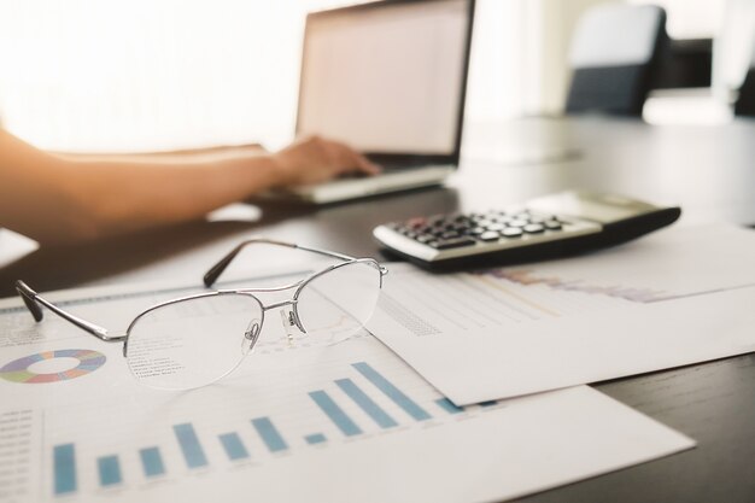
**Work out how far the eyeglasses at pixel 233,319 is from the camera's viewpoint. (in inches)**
Approximately 19.5 in.

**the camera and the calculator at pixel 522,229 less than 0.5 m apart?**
No.

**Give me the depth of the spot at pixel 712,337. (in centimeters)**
Approximately 47.8 cm.

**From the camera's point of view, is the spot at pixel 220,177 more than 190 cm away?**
No.

